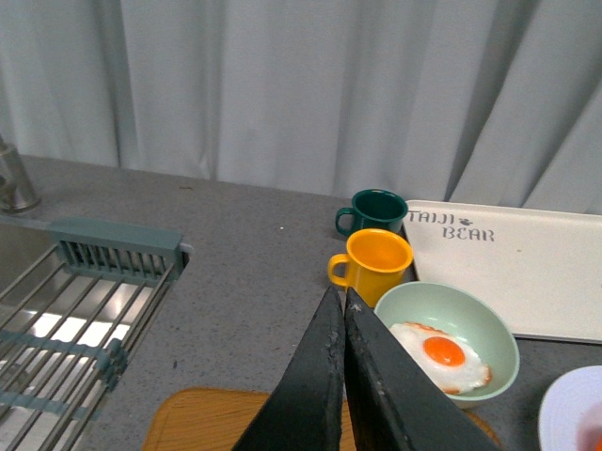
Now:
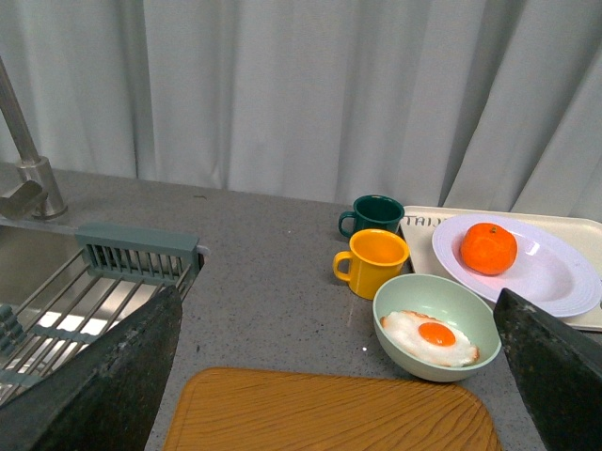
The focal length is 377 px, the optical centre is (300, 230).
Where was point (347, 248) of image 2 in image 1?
[344, 250]
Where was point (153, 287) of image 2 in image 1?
[134, 287]
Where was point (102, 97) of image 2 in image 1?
[77, 77]
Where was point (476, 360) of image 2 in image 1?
[488, 383]
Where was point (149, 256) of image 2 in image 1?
[128, 254]
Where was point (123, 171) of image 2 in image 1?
[104, 159]
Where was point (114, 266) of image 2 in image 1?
[91, 264]
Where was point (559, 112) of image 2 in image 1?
[582, 98]
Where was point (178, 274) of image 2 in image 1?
[160, 273]
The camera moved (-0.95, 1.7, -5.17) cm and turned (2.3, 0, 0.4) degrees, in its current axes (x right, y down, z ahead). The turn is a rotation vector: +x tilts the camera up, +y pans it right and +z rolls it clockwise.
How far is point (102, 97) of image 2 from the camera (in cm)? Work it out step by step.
Same point in image 1: (77, 77)
Lens distortion: small
Without the rotation = (77, 77) rotated by (-2.3, 0, -0.4) degrees = (79, 96)
Parallax in x = 79 - 102 = -23 px
Pixels from centre = 79 - 300 = -221 px
Depth = (focal length * move right - pixels from centre * move ahead) / parallax = (377 * (-0.95) - (-221) * (-5.17)) / (-23) = (-358.15 - 1142.57) / (-23) = -1500.72 / (-23) = 65.2 cm
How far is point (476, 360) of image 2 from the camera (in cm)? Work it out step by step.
Same point in image 1: (488, 383)
Lens distortion: small
Without the rotation = (488, 383) rotated by (-2.3, 0, -0.4) degrees = (492, 400)
Parallax in y = 400 - 360 = 40 px
Pixels from centre = 400 - 230 = 170 px
Depth = (focal length * move down - pixels from centre * move ahead) / parallax = (377 * 1.7 - 170 * (-5.17)) / 40 = (640.9 - (-878.9)) / 40 = 1519.8 / 40 = 38.0 cm
